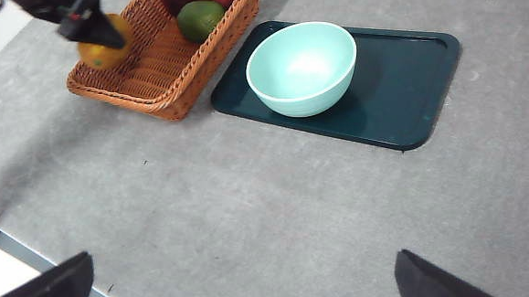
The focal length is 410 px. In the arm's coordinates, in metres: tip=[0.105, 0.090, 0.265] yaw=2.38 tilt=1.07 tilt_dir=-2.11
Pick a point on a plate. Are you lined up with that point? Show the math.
Plate: at (400, 94)
Going straight down, the gripper lands: below the picture
Offset right in the picture ~ 0.088 m
Offset up in the picture ~ 0.286 m
Picture right, in the arm's axes = (cos(yaw), sin(yaw)) = (cos(2.38), sin(2.38)) = (-0.724, 0.690)
Picture up, in the arm's axes = (-sin(yaw), cos(yaw)) = (-0.690, -0.724)
Move = offset right * picture right + offset up * picture up = 0.088 * (-0.724, 0.690) + 0.286 * (-0.690, -0.724) = (-0.261, -0.146) m
New position = tip + move = (0.105, 0.090) + (-0.261, -0.146) = (-0.156, -0.056) m
Distance to move = sqrt((-0.261)**2 + (-0.146)**2) = 0.299 m
Lined up (within 0.02 m)? 0.299 >= 0.02, so no
